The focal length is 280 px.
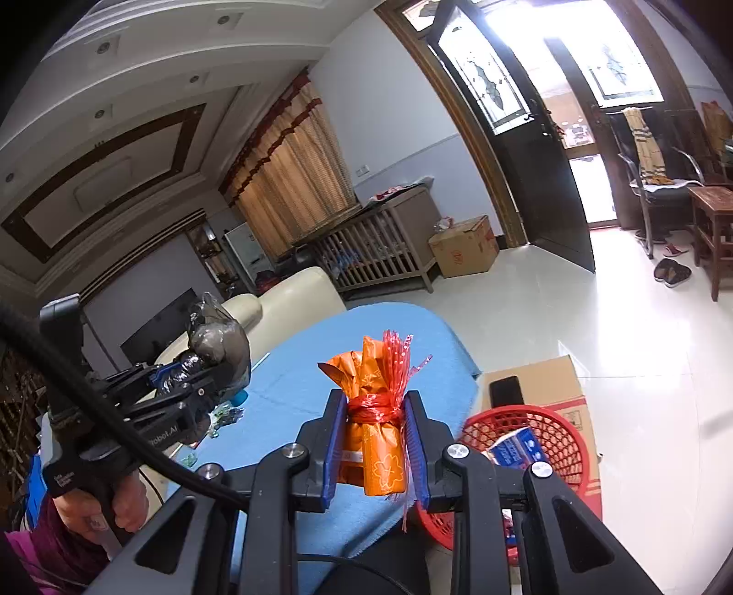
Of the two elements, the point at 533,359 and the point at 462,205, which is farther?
the point at 462,205

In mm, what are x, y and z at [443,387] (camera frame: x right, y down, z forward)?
(121, 108, 446)

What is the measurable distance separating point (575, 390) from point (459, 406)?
293mm

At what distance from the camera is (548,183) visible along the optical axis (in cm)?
140.1

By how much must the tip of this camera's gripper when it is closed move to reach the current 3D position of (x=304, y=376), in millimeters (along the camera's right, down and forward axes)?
(-177, 110, 604)

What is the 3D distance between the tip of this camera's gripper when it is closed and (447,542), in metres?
0.261

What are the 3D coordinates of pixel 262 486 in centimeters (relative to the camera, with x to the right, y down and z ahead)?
(-2.8, 4.3, 6.0)

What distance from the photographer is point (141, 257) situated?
334.6 centimetres

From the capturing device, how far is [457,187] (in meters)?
2.228

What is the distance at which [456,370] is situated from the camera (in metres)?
0.469

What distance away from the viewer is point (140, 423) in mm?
122

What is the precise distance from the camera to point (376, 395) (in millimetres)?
110

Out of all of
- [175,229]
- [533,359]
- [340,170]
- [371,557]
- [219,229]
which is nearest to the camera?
[371,557]

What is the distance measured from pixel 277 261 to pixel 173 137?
8.716 feet

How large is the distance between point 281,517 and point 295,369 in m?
0.788

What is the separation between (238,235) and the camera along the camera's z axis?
14.015 feet

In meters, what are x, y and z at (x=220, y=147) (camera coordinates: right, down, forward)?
(-2.208, -2.572, 3.122)

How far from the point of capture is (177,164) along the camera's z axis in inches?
113.26

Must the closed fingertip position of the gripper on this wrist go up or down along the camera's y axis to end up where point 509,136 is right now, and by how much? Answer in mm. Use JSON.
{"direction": "up", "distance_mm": 1355}

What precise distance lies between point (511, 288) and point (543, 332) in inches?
22.11

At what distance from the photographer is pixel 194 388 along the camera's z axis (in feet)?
0.518

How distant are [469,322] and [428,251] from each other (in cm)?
88.6

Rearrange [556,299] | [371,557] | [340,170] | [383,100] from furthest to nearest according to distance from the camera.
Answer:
[340,170] → [383,100] → [556,299] → [371,557]

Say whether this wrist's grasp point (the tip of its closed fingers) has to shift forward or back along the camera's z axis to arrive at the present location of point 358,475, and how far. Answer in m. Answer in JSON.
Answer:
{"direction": "back", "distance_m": 0.026}

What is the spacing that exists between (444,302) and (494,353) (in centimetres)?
77.2

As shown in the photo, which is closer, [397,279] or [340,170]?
[397,279]
